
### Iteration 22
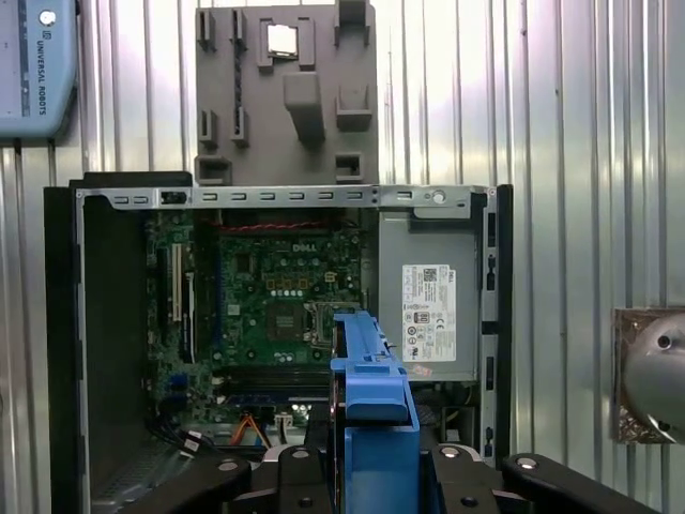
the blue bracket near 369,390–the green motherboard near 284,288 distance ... 14.0 inches
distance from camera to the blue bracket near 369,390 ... 5.0 inches
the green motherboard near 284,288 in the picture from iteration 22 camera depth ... 18.8 inches
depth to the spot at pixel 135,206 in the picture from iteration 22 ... 12.7 inches

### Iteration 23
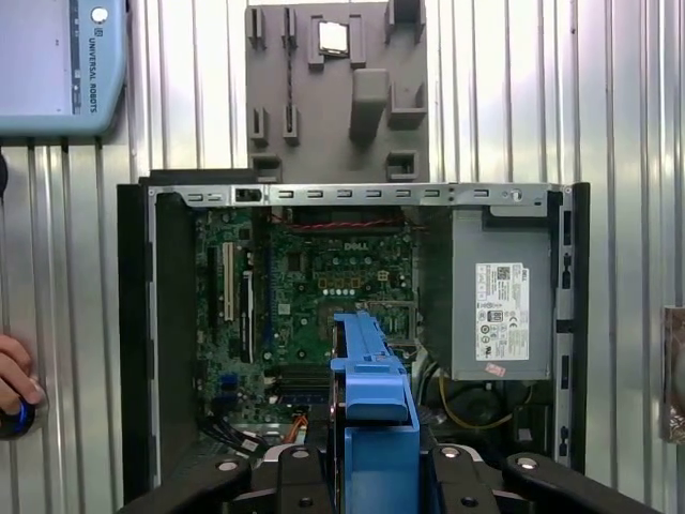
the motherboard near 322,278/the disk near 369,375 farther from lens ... the motherboard
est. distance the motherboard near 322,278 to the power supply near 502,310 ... 7.9 inches
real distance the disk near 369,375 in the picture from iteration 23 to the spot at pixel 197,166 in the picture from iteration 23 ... 16.9 inches

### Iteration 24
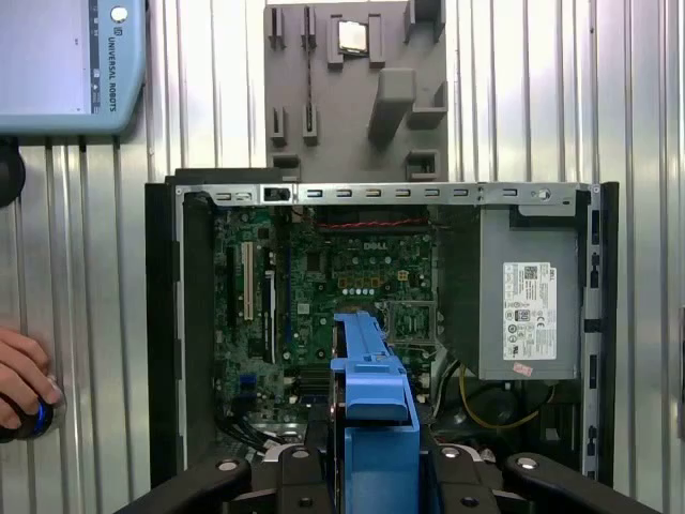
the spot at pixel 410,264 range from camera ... 18.7 inches

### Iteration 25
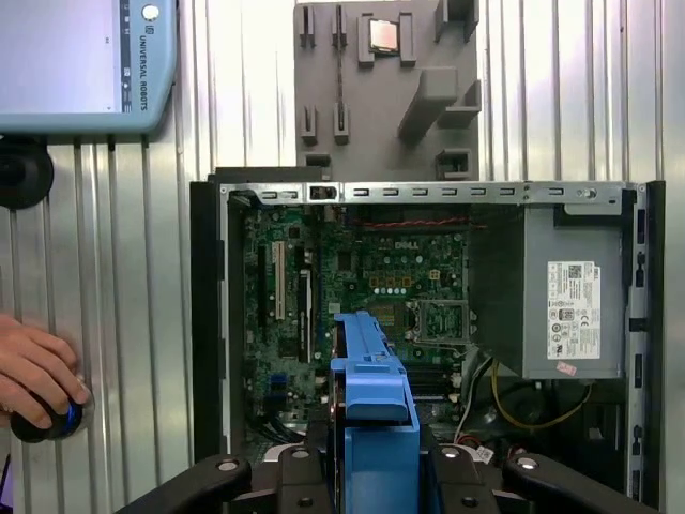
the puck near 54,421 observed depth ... 17.7 inches
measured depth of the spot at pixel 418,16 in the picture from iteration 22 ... 19.4 inches
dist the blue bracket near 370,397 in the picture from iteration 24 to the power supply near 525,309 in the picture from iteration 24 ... 9.9 inches
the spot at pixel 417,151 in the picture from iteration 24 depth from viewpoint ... 17.7 inches
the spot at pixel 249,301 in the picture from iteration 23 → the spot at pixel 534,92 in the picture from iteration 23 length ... 15.8 inches
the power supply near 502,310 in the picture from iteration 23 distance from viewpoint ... 13.2 inches
